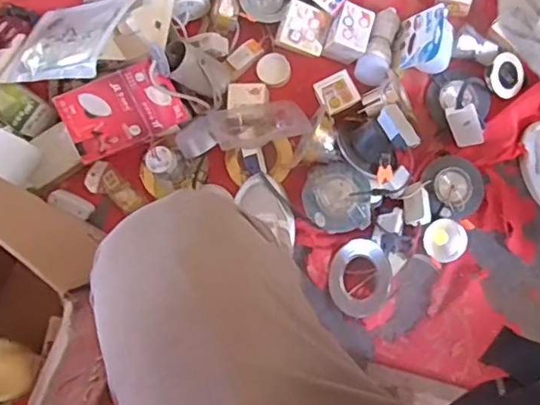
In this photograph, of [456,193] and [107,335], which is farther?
[456,193]

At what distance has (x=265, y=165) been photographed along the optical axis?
0.859 metres

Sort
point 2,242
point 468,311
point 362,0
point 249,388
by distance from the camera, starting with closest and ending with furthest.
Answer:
point 249,388 < point 2,242 < point 468,311 < point 362,0

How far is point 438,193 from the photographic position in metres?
0.799

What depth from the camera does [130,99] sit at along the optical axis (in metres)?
0.815

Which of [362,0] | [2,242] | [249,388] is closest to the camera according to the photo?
[249,388]

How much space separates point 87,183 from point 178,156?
13.7 centimetres

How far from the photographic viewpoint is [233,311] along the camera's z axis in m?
0.370

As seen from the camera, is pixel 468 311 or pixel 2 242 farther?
pixel 468 311

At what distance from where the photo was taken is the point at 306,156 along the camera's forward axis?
791mm

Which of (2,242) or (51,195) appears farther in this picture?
(51,195)

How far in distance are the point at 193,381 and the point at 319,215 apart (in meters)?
0.444

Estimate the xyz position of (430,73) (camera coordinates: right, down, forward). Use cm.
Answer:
(24.3, -19.3, 82.5)

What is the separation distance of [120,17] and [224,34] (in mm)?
152

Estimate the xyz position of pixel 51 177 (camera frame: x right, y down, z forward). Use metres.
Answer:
(-0.309, -0.041, 0.883)

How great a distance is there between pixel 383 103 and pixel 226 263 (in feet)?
1.590

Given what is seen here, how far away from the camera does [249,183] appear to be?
0.815 metres

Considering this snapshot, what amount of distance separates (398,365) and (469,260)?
170 mm

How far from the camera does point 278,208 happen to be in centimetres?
80.1

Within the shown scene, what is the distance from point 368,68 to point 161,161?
32.3 cm

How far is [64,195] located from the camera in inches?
34.88

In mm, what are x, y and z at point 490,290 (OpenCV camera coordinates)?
(305, 121, 779)

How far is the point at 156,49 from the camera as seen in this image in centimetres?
77.3
